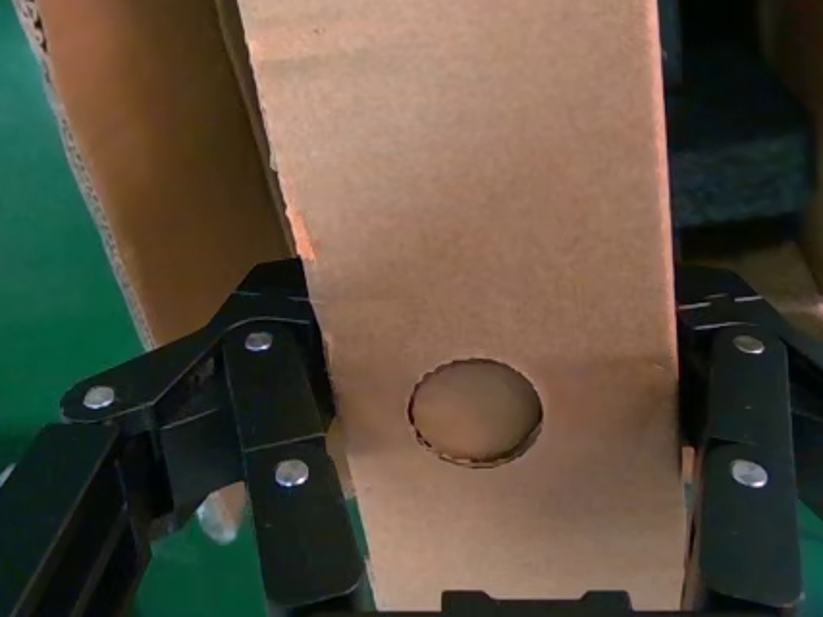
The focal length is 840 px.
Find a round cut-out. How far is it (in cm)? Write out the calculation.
Location: (477, 411)
Edge pixels: (407, 412), (542, 412)
Size in pixels = 542 - 407 = 135 px
Physical size ≈ 2.2 cm
Depth = focal length × physical size / size in pixels = 840 × 2.2 / 135 = 13.7 cm
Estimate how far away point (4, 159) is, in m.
1.368
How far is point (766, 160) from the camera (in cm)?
38.2
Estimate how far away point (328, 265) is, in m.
0.126
